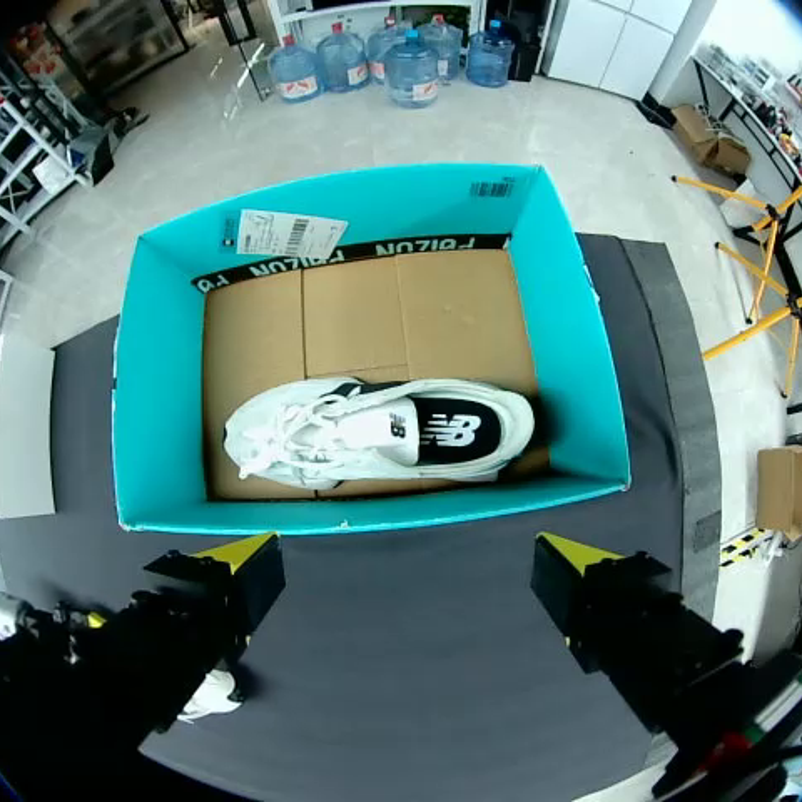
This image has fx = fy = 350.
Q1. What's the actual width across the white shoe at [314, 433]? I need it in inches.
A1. 3.0 inches

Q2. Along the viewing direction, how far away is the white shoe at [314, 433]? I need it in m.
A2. 0.288 metres

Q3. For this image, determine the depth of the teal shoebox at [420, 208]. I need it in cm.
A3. 30.6 centimetres

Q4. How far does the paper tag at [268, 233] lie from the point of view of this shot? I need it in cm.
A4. 30.5 centimetres

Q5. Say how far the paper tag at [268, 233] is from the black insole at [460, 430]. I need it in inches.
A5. 10.9 inches

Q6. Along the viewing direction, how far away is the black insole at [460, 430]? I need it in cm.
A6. 31.8 centimetres

